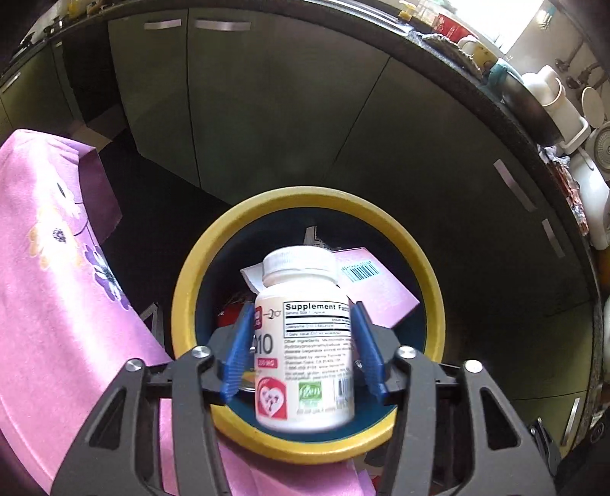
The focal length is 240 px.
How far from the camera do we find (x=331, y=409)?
0.077 m

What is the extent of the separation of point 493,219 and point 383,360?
1.545 feet

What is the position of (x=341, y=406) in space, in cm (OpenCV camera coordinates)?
(1.6, 6.3, 7.9)

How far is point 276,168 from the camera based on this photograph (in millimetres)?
554

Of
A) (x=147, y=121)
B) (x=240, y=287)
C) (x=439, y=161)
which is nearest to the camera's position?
(x=240, y=287)

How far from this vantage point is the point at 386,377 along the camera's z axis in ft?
0.229

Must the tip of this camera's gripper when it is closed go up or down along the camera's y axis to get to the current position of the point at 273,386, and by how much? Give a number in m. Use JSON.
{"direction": "down", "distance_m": 0.022}

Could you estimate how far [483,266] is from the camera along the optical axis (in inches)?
18.63

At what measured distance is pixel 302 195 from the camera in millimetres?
199

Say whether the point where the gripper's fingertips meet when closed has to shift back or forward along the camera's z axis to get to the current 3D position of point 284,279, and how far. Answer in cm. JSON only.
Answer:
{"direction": "back", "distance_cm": 2.6}

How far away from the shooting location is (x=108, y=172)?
0.764 m

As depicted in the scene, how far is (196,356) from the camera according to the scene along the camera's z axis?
7.4cm

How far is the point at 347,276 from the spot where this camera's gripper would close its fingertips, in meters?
0.050

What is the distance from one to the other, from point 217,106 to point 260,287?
46.6 cm

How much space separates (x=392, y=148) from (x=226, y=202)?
63.1 cm

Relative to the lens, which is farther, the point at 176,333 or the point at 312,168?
the point at 312,168

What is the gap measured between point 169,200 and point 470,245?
0.988 m

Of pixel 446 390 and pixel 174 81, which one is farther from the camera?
pixel 174 81

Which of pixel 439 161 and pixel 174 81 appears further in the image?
pixel 174 81

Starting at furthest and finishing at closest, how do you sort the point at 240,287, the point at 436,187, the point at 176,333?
the point at 436,187 → the point at 240,287 → the point at 176,333

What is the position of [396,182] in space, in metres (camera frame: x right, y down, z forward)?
(0.186, -0.134, 0.427)

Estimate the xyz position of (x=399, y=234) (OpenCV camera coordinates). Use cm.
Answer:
(9.3, -1.5, 21.1)

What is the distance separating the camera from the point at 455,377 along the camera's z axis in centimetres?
6.5

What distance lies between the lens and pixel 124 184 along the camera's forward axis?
76.6 cm

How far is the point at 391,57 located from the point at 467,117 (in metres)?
0.143

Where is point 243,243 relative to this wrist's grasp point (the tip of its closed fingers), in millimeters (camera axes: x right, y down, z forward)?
(-51, -40, 67)

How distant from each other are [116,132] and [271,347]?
4.325 feet
